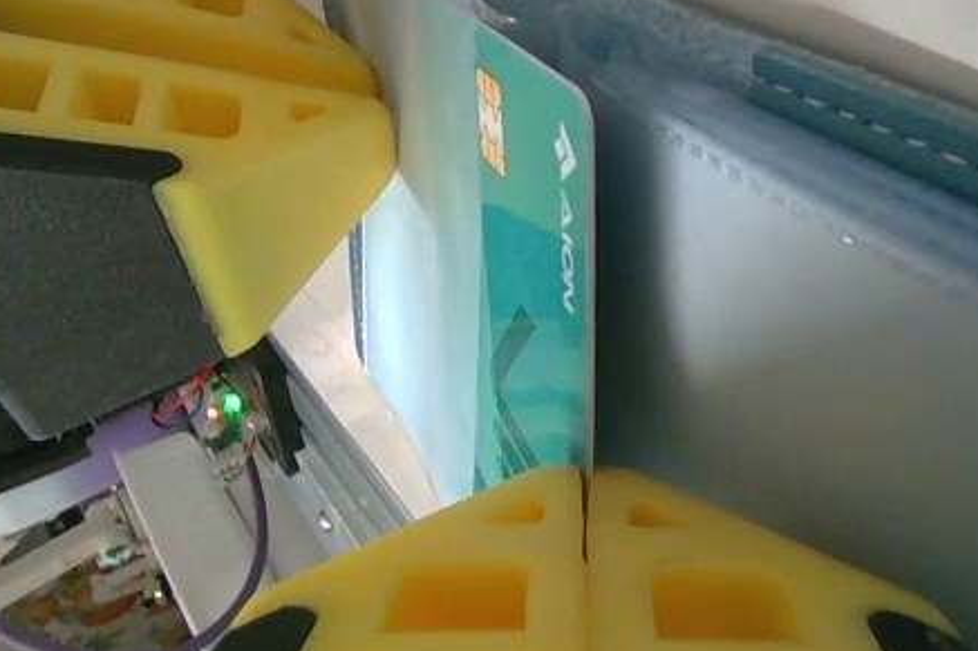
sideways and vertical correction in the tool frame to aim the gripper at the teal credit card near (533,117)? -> Left: 6 millimetres; up: 40 millimetres
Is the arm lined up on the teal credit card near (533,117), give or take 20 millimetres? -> No
